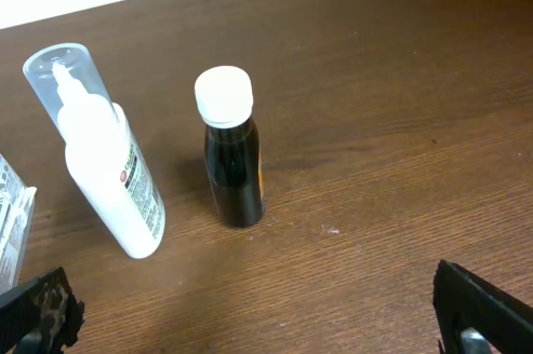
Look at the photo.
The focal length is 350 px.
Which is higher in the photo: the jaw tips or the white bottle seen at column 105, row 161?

The white bottle seen at column 105, row 161 is higher in the photo.

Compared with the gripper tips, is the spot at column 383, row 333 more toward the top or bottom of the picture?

The spot at column 383, row 333 is closer to the bottom edge than the gripper tips.

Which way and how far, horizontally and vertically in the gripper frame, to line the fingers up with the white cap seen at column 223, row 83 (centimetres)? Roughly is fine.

The in-plane displacement from the gripper axis to the white cap seen at column 223, row 83 amounts to 1 centimetre left and 3 centimetres up.

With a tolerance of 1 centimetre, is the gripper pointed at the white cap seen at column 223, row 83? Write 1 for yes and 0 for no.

0

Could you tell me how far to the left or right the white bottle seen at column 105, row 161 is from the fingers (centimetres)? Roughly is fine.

Laterally, the white bottle seen at column 105, row 161 lies away from the gripper tips by 7 centimetres left.

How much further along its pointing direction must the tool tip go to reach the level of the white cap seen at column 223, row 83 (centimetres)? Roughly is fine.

Ignoring sideways offset, the white cap seen at column 223, row 83 is ahead of the fingertips along the gripper's pointing direction by 11 centimetres.

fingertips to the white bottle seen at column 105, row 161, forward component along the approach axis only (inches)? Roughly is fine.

Moving straight along its axis, the tool tip reaches the level of the white bottle seen at column 105, row 161 after 4 inches.

